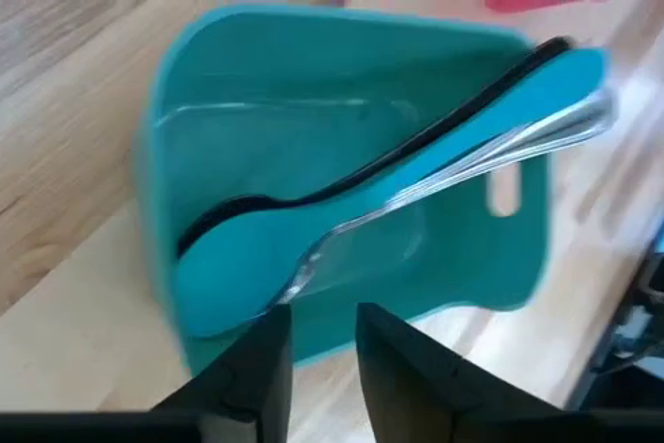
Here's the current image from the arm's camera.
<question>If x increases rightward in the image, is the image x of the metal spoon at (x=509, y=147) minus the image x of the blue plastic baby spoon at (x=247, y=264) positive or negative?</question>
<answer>Positive</answer>
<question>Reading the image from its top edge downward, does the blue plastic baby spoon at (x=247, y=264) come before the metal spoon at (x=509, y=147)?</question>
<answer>No</answer>
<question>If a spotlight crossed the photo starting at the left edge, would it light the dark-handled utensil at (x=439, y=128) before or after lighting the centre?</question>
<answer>After</answer>
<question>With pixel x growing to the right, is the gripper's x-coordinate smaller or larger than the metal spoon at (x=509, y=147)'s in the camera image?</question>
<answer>Smaller</answer>
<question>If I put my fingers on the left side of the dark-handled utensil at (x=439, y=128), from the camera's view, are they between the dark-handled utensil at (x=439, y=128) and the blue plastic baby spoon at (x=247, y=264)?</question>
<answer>Yes</answer>
